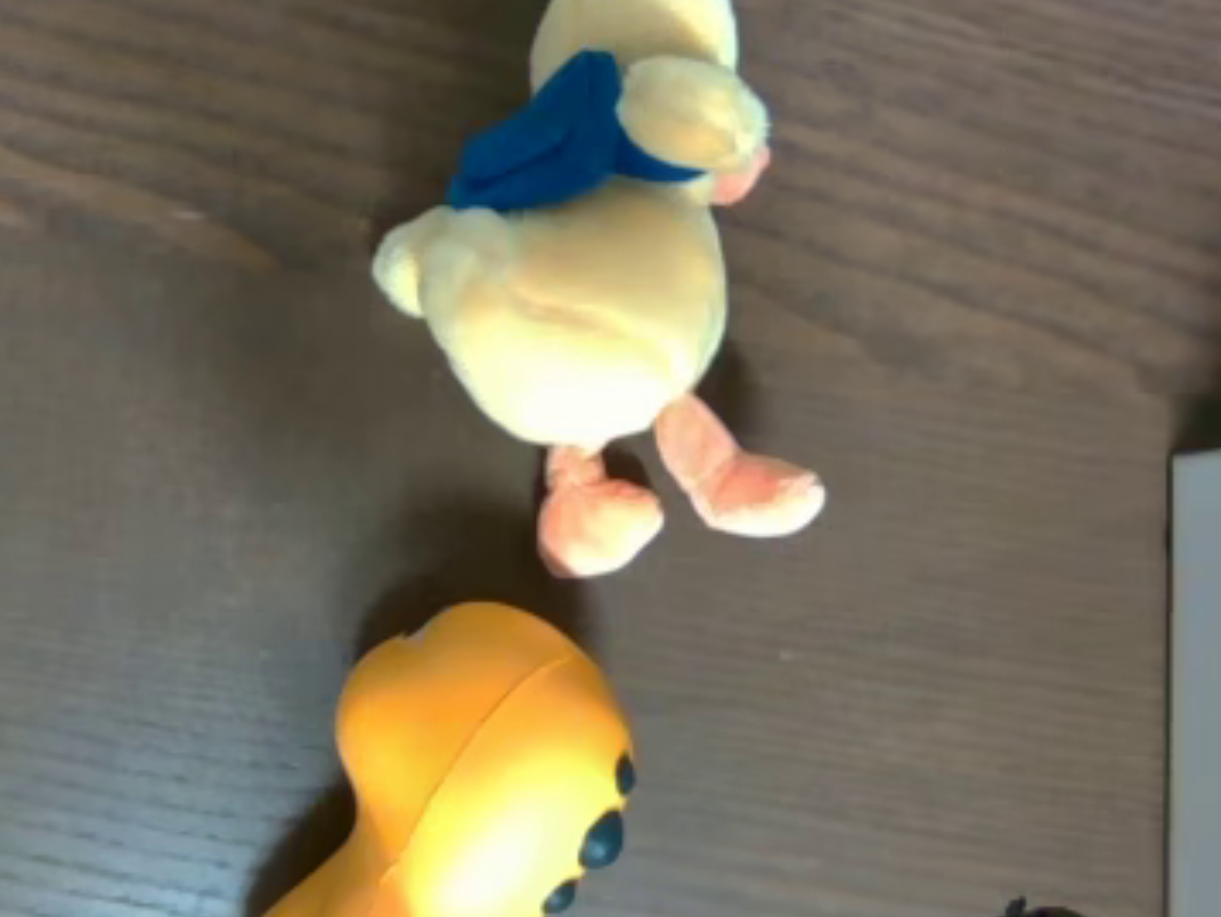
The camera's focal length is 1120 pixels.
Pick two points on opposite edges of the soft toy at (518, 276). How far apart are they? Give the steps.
Physical size: about 8.0 cm
Endpoints: (388, 296), (716, 246)
Size in the image = sqrt((716 - 388)^2 + (296 - 246)^2) = 332 px
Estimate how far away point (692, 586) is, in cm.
29.7
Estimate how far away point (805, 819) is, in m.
0.300
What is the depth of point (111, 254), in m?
0.280
